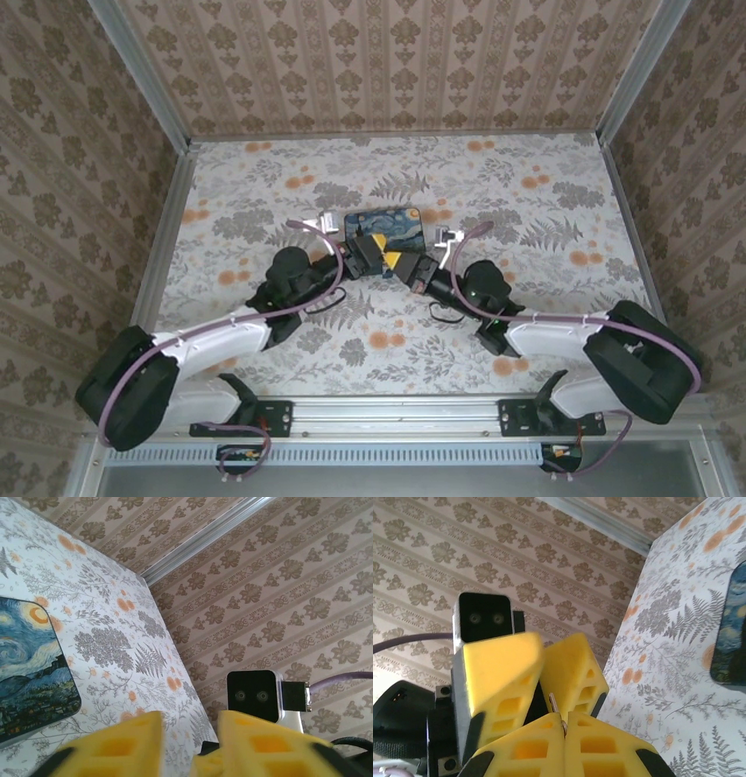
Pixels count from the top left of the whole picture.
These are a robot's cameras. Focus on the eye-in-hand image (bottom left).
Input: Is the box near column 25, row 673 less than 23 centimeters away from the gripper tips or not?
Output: yes
